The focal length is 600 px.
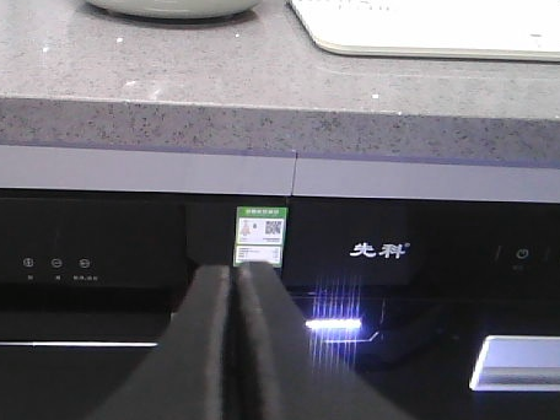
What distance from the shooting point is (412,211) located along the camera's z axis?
55.6 centimetres

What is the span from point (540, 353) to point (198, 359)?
65.9 cm

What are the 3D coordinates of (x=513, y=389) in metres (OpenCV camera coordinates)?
(0.246, 0.188, 0.695)

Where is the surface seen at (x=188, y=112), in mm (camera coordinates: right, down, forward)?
(-71, -76, 467)

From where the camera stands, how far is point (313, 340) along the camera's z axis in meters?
0.09

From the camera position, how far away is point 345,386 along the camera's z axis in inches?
3.10

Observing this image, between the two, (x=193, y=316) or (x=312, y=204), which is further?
(x=312, y=204)

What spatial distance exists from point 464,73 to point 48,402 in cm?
51.8

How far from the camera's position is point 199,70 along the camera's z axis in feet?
1.73

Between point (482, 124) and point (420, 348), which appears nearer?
point (482, 124)

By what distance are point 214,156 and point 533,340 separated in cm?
38.7

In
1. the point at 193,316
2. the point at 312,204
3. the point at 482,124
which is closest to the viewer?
the point at 193,316

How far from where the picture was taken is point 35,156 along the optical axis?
1.570ft

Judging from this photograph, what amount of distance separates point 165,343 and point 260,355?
0.045 feet

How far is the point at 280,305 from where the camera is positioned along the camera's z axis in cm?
10.0

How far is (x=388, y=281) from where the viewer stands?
1.954 ft

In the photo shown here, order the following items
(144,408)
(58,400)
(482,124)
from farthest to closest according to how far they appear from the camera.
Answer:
(58,400), (482,124), (144,408)

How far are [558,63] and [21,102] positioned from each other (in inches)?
20.49

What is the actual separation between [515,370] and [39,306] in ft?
1.59

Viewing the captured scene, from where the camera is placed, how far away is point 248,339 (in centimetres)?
9.8

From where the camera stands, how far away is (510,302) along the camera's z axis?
62.6cm

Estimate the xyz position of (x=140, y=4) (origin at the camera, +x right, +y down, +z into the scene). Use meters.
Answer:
(-0.144, -0.213, 0.606)

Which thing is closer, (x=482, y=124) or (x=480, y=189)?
(x=482, y=124)
